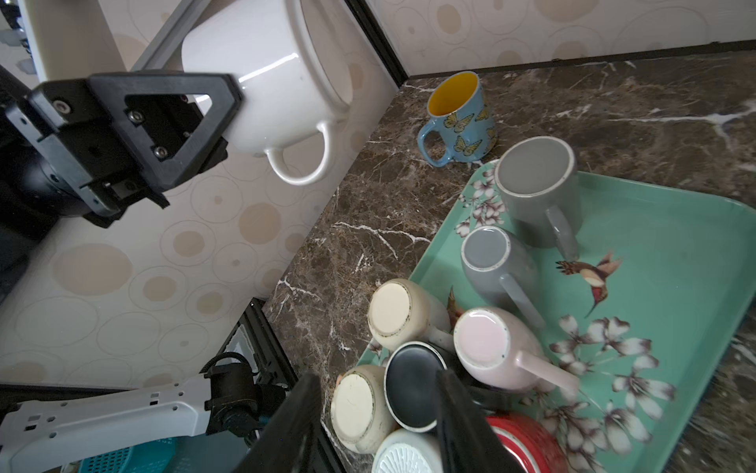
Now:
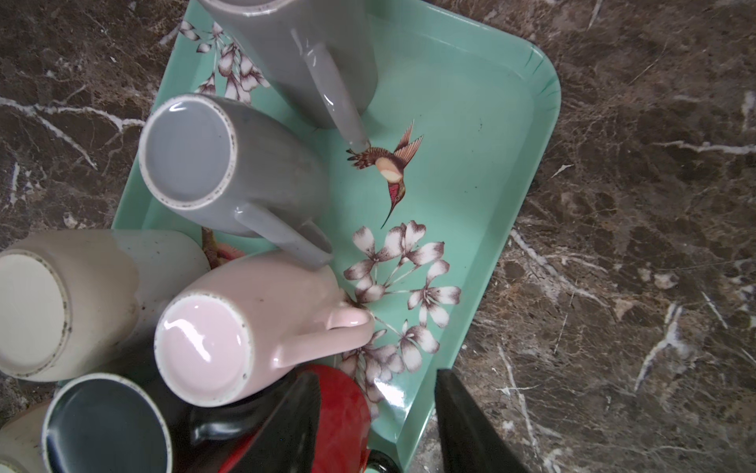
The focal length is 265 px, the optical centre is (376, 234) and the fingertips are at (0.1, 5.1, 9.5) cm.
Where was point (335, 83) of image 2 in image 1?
[561, 223]
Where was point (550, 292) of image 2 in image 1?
out of view
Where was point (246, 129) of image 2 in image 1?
[512, 240]
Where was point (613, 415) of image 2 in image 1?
out of view
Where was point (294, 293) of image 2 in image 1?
[525, 331]
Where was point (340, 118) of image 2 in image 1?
[563, 240]
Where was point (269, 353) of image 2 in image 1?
[515, 353]
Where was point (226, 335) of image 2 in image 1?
[495, 332]
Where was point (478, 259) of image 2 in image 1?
[694, 363]
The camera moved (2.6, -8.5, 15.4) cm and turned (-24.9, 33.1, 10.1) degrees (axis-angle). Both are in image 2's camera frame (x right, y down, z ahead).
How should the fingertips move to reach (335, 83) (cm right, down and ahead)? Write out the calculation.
Same point in image 1: (561, 223)
Lens distortion: small
Without the rotation = (561, 223) rotated by (24.9, -33.1, -10.1) degrees = (379, 91)
Parallax in x = 379 - 335 = 44 px
Pixels from centre = 379 - 376 = 3 px
Depth = (focal length × move right - pixels from centre × move ahead) / parallax = (265 × 2.6 - 3 × 15.4) / 44 = (689 - 46.2) / 44 = 642.8 / 44 = 14.6 cm
Right of the camera ≈ -2.3 cm
Down from the camera ≈ -7.8 cm
From the fingertips = (right, down, depth) - fingertips = (-2.3, -7.8, 14.6) - (0.1, 5.1, 9.5) = (-2.4, -12.9, 5.1) cm
Would closing now pinch that exact spot? no
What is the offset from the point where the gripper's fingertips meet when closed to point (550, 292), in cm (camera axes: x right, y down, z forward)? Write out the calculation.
Same point in image 1: out of view, so can't triangulate
Estimated depth ≈ 21.1 cm
Right of the camera ≈ 13.9 cm
Down from the camera ≈ 4.3 cm
From the fingertips = (right, down, depth) - fingertips = (13.9, 4.3, 21.1) - (0.1, 5.1, 9.5) = (13.8, -0.8, 11.6) cm
Would closing now pinch that exact spot? no
